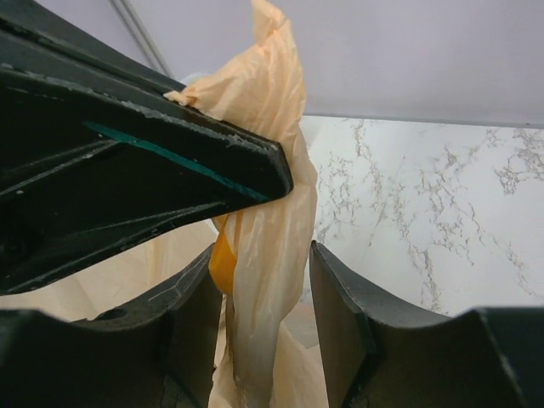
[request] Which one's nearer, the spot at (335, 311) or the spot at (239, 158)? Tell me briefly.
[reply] Closer: the spot at (239, 158)
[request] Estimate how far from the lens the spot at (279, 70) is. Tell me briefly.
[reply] 7.1 centimeters from the camera.
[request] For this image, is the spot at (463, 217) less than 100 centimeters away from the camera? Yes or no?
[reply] Yes.
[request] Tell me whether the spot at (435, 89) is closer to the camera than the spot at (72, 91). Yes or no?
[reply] No.
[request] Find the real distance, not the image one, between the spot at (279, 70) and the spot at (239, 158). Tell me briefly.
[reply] About 2.1 centimeters, straight-line.
